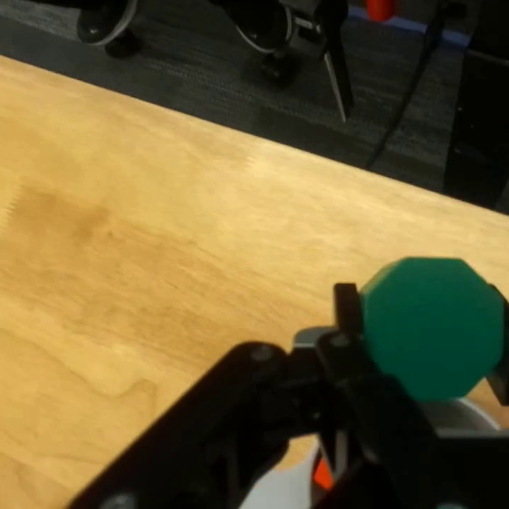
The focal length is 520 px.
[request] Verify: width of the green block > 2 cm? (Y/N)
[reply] Y.
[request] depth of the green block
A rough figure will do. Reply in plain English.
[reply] The camera is 14 cm from the green block.
